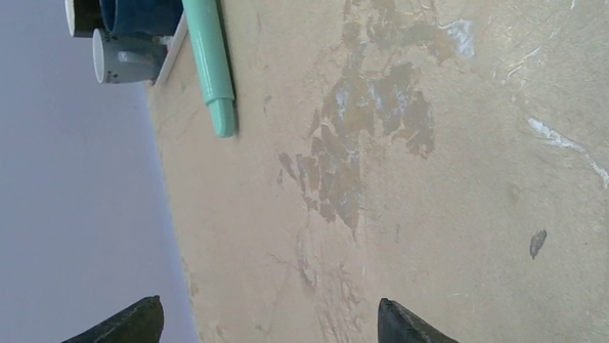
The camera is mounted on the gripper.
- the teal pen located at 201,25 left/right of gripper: Left.
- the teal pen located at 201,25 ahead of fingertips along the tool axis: 37.4 cm.
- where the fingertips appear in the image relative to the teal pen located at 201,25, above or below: Below.
